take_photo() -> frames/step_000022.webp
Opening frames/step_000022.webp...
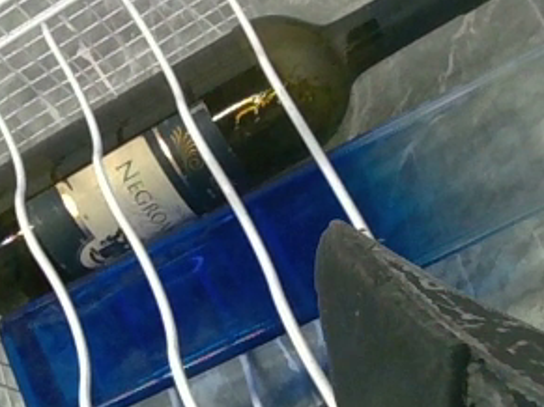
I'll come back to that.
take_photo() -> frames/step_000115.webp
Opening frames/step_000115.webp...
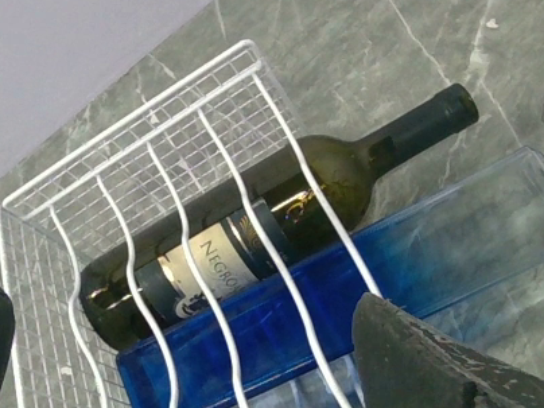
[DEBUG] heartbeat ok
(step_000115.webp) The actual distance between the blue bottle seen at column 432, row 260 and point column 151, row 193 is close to 11.1 in.
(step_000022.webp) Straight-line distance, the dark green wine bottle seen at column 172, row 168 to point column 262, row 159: 1.7 in.
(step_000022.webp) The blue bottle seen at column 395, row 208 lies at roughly 13.3 in from the camera.
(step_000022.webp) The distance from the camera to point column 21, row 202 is 13.2 in.
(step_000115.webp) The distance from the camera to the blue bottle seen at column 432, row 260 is 13.0 in.
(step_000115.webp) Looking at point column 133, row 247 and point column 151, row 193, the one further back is point column 151, row 193.
